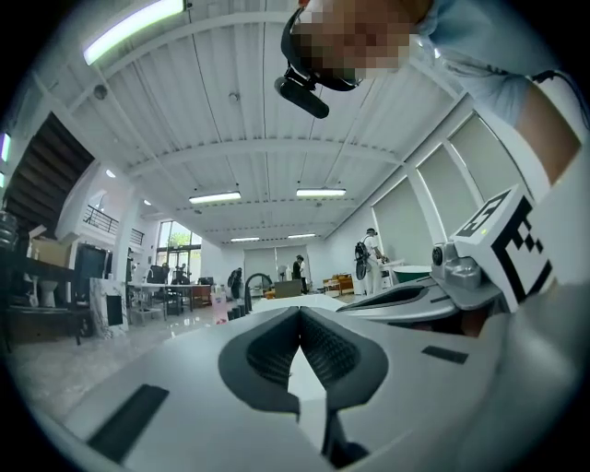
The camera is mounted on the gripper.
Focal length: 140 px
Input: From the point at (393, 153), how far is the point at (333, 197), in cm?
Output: 198.7 cm
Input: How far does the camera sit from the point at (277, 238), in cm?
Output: 496.1 cm
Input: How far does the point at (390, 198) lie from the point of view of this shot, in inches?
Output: 125.4 in
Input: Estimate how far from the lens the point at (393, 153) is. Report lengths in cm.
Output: 234.7 cm
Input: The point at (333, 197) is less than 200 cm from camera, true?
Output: No
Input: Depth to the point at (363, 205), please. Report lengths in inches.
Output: 164.5 in
